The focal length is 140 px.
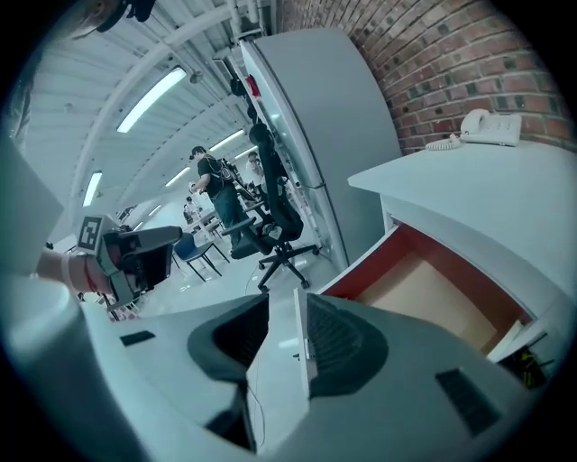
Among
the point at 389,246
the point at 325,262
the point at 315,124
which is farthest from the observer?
the point at 325,262

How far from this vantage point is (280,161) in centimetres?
100.8

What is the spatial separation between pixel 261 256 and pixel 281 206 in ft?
3.119

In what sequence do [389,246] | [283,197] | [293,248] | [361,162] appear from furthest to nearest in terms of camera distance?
[293,248]
[283,197]
[361,162]
[389,246]

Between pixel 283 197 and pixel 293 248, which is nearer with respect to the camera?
pixel 283 197

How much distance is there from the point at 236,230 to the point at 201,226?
4.798 ft

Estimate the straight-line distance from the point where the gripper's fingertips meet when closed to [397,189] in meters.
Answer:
0.181

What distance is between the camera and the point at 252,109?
1.226m

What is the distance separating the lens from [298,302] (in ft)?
0.915

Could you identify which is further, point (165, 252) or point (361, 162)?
point (361, 162)

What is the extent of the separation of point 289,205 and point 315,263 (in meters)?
0.553

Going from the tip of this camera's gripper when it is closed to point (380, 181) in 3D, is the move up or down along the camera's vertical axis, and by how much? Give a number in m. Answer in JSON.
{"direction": "up", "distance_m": 0.125}

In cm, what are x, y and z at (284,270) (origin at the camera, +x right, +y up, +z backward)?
(-3.8, -39.6, -124.3)

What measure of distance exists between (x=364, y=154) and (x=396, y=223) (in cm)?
45.9

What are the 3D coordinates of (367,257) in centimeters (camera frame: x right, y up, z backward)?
(17.8, -6.7, -27.8)

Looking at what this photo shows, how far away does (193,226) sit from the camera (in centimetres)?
188.9

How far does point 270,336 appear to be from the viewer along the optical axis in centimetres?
73.3

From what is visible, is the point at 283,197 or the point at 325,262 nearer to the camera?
the point at 283,197

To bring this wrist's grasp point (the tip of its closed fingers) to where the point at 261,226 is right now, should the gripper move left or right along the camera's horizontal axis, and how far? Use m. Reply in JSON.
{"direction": "left", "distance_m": 0.181}

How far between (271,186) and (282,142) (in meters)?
0.296

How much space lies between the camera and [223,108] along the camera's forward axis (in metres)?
2.234

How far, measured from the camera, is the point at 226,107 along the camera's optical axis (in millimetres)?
2243

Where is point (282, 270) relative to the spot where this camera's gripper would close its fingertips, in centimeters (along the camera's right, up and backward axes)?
(-4.8, -34.7, -114.6)

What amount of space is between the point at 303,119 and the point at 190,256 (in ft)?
6.293

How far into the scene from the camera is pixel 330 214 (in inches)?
25.34

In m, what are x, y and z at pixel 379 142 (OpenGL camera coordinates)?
(0.440, 0.418, -0.522)

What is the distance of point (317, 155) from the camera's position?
54.0 centimetres
